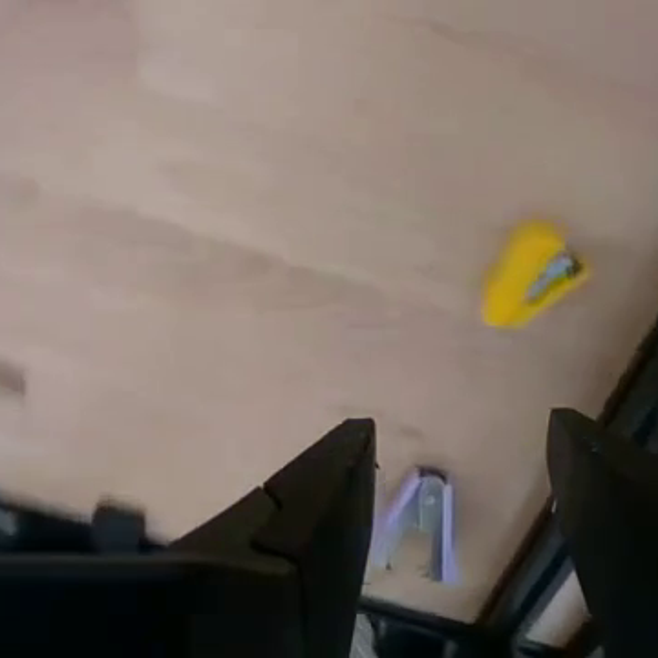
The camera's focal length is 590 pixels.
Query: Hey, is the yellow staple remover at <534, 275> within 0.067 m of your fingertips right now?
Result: no
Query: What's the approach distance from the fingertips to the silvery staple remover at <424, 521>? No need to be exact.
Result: 15 cm from the fingertips.
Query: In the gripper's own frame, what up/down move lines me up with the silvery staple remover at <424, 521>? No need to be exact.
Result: Move 14 cm down.
